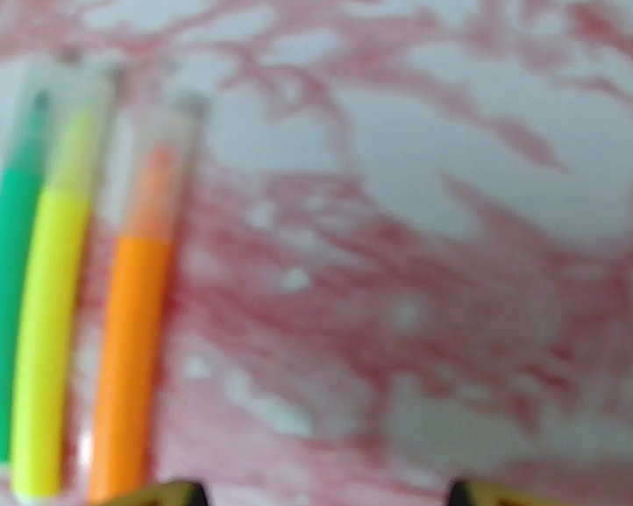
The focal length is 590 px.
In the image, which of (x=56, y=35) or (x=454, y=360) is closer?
(x=454, y=360)

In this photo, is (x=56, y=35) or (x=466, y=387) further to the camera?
(x=56, y=35)

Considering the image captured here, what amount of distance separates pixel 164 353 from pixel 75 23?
11.2 cm

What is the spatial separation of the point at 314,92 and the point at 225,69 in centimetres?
2.7

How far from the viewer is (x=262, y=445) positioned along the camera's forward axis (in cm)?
15.1

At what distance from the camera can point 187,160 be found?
16.0 cm

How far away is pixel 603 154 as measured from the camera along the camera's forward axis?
14.1 centimetres

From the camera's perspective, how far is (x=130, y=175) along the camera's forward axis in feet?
0.540

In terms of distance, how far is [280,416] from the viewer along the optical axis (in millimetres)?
151

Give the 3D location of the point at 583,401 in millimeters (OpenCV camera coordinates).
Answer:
(69, 39, 137)

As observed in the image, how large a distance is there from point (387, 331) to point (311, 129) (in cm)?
5.7

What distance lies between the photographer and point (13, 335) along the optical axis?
6.20 inches

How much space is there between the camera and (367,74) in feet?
0.507

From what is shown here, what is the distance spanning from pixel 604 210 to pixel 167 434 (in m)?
0.134

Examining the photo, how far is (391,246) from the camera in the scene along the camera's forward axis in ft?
0.491

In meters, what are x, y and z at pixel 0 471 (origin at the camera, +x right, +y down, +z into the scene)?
(-0.107, 0.075, 0.165)
